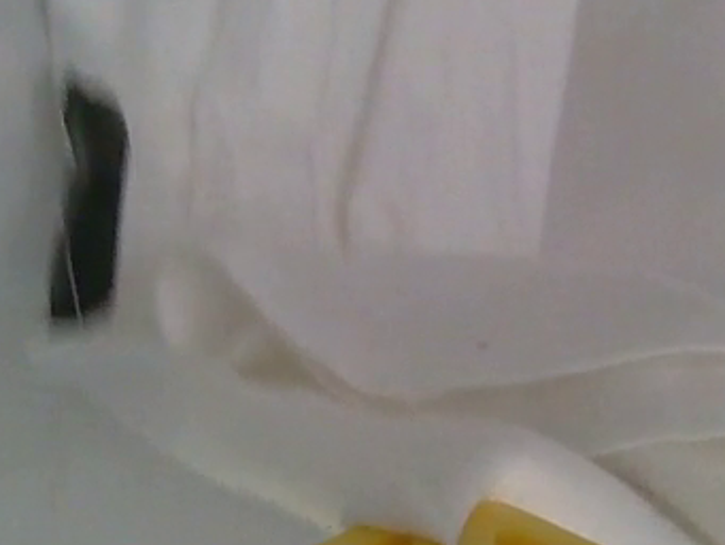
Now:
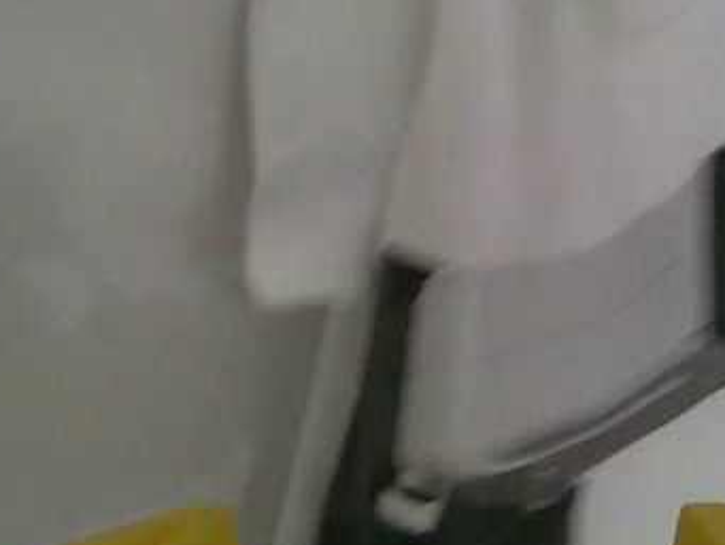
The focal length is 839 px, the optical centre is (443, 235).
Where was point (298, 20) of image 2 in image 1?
out of view
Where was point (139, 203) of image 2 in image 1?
out of view
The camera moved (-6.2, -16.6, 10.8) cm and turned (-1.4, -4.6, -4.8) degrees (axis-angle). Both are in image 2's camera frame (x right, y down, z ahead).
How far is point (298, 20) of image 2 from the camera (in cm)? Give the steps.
Same point in image 1: out of view, so can't triangulate
Estimated depth ~ 14.4 cm
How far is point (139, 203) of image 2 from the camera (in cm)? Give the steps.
Same point in image 1: out of view, so can't triangulate
Estimated depth ~ 13.2 cm
